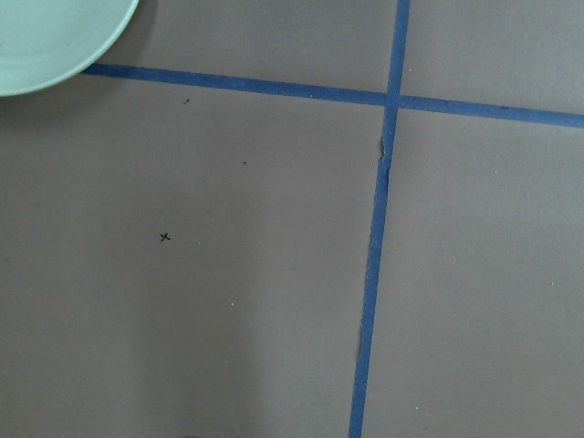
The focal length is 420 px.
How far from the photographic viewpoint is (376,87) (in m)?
0.331

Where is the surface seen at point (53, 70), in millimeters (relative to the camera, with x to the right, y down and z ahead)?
(-174, -107, 306)

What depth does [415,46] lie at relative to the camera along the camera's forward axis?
0.330 metres

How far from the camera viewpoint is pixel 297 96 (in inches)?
13.01

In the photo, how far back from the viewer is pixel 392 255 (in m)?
0.335

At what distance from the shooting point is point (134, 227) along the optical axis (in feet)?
1.091

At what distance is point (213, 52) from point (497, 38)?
0.733 ft

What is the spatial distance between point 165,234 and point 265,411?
163mm

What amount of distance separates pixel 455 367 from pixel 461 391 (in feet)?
0.068

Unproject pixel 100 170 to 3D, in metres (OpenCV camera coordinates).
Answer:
(-0.151, -0.037, 0.331)

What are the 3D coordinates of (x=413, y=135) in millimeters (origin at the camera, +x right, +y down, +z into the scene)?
(95, -65, 332)

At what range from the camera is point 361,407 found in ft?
1.109

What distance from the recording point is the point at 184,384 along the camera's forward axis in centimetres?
33.7

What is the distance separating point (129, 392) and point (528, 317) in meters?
0.325

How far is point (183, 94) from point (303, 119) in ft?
0.313

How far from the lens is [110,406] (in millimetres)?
337

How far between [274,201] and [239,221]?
3.2 centimetres

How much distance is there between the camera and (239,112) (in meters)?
0.330
